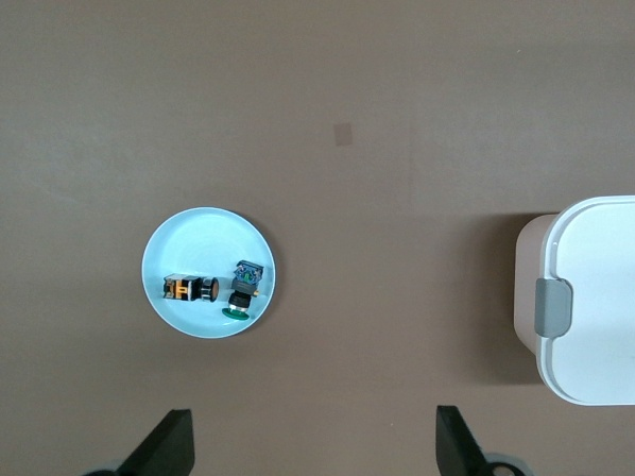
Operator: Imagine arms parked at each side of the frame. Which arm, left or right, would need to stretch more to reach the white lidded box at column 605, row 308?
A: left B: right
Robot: A: left
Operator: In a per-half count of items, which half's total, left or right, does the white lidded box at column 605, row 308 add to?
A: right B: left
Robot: A: right
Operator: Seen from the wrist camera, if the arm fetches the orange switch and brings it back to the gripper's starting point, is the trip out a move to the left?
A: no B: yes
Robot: B: yes
